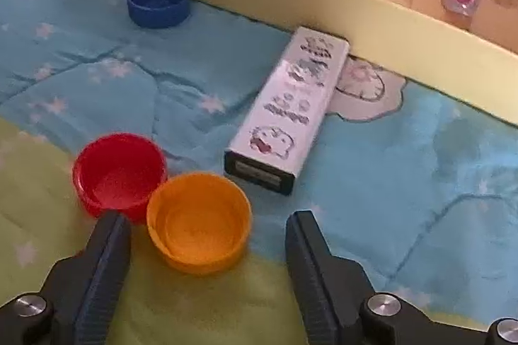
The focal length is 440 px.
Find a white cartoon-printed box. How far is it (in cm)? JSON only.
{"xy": [286, 109], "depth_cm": 15.4}
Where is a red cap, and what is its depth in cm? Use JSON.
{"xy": [117, 172], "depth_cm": 14.1}
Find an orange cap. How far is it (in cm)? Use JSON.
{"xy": [198, 222], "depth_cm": 12.7}
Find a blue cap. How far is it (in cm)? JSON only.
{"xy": [158, 0], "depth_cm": 21.0}
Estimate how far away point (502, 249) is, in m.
0.12
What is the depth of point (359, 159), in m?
0.15
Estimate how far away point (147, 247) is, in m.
0.13
